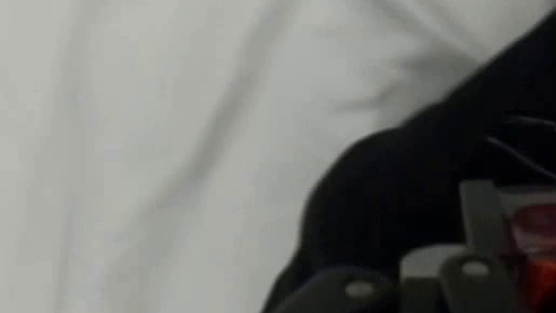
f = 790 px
Q1. Is pixel 126,219 out past 0.5 m from the camera? Return a boolean.
A1. False

Q2. From where the camera stands, is pixel 378,165 or pixel 41,162 closer?
A2. Pixel 378,165

Q3. Pixel 43,7 — depth in m? A rough figure will do.
A3. Around 0.37 m

